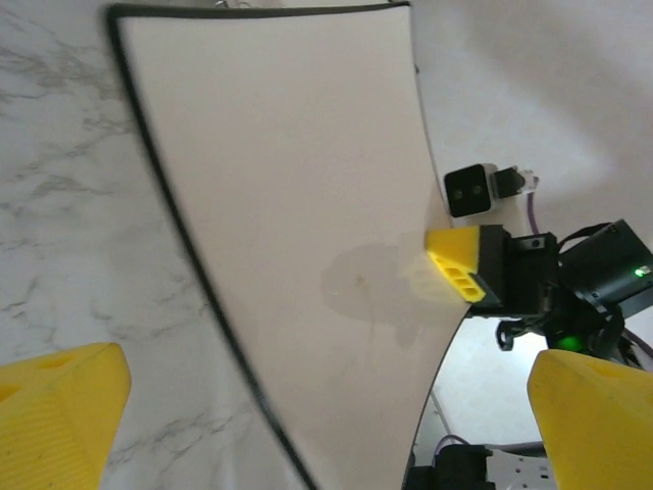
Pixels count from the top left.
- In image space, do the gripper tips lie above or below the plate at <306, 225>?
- Below.
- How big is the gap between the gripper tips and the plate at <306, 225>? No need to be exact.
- 7 centimetres.
